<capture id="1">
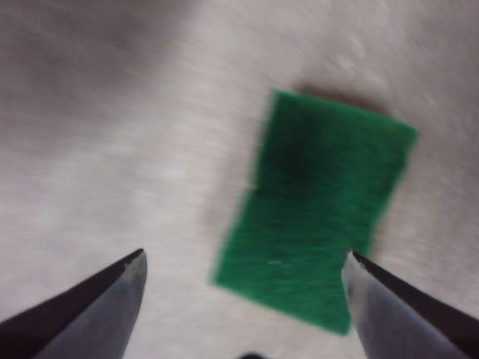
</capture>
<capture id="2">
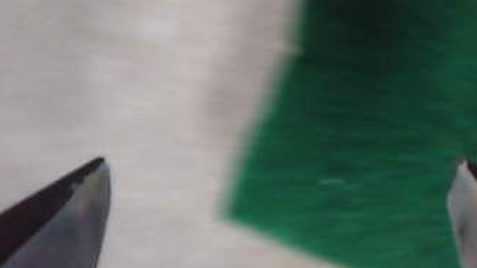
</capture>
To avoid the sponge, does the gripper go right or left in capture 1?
left
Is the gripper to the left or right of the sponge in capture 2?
left
